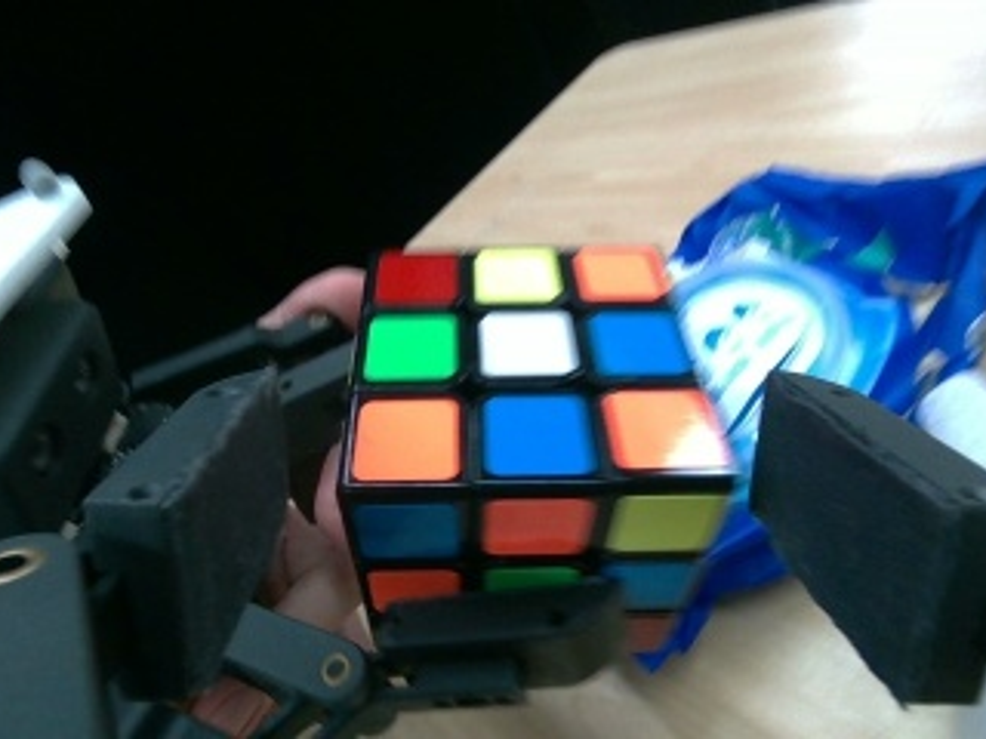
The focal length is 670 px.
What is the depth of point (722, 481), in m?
0.091
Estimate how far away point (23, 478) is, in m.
0.104
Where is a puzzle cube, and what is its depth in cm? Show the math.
Position in the image: (540, 469)
Endpoints: (348, 416), (732, 457)
Size in the image = √((732 − 348)² + (457 − 416)²) = 386 px
Physical size ≈ 5.5 cm
Distance from the camera = focal length × physical size / size in the image = 670 × 5.5 / 386 = 9.5 cm
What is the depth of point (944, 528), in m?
0.062
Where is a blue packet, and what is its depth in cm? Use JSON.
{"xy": [833, 269], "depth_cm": 26.1}
